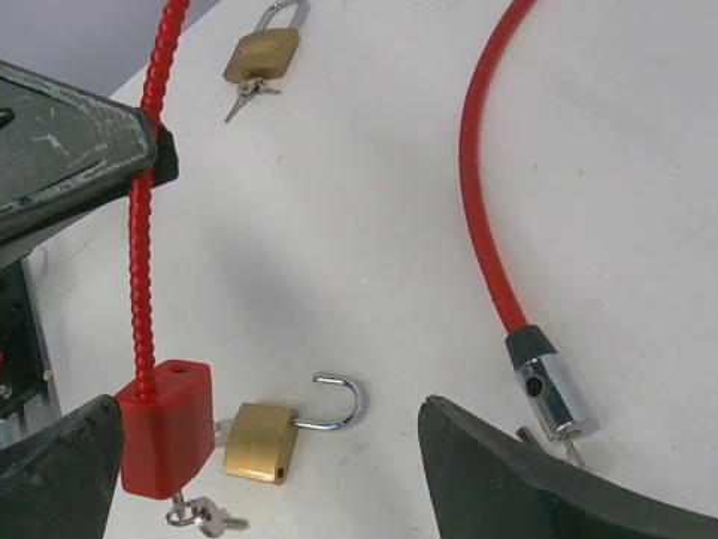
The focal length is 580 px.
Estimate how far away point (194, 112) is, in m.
0.585
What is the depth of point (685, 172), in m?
0.325
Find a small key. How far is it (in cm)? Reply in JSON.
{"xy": [253, 87], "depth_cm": 54.7}
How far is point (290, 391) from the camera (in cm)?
38.7
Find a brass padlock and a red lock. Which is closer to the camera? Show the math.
Brass padlock: pixel (263, 54), depth ≈ 54.5 cm
Red lock: pixel (170, 427), depth ≈ 15.6 cm
Compare the depths: 15.6 < 54.5
Closer: red lock
